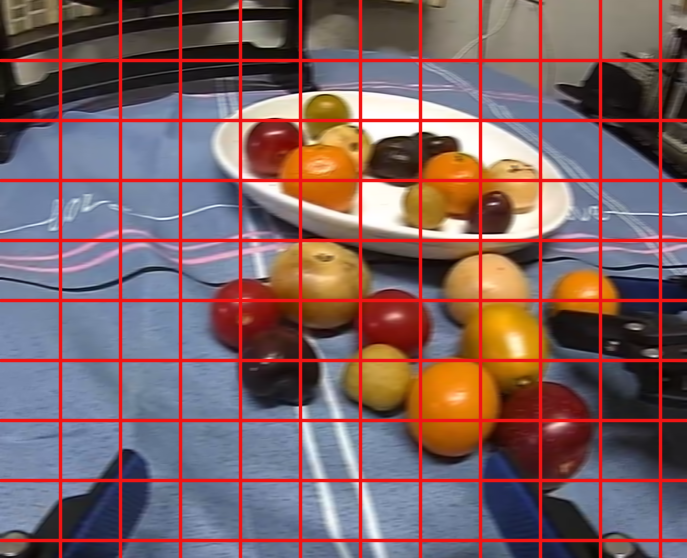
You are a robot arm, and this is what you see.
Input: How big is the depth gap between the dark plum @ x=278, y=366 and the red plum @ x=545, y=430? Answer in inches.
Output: 0.9in
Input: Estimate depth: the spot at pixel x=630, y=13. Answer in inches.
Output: 44.6in
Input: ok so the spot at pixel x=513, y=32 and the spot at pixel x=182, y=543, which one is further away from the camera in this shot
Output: the spot at pixel x=513, y=32
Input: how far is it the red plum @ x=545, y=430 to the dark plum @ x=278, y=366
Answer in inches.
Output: 3.9in
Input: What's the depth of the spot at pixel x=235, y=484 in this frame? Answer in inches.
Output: 5.4in
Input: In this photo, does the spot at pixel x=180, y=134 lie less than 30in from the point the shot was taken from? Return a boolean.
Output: true
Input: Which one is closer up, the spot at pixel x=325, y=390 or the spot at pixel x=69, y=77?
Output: the spot at pixel x=325, y=390
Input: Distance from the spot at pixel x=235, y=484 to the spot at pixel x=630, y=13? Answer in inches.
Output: 70.9in
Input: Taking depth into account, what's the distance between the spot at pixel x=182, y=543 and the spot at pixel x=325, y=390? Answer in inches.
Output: 3.3in
